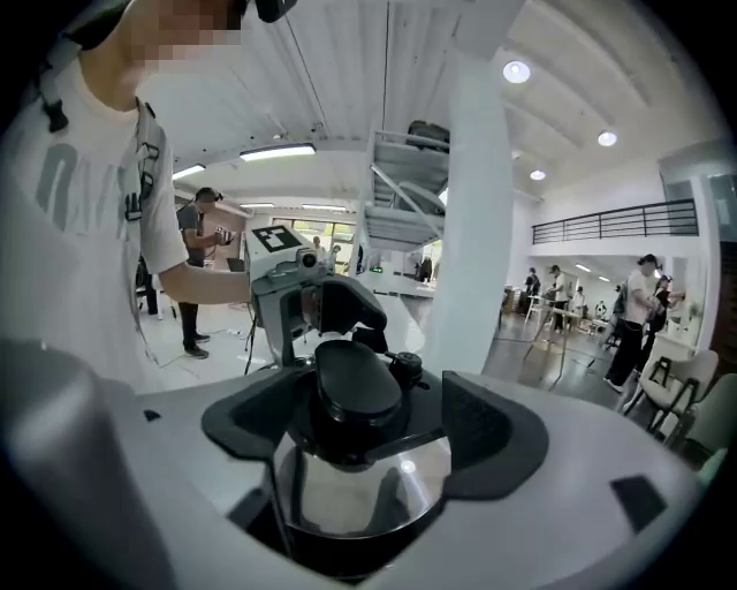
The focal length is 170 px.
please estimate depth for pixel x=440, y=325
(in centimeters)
72.5 cm
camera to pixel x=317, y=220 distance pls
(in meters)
4.841 m
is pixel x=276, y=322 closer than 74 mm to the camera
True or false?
false
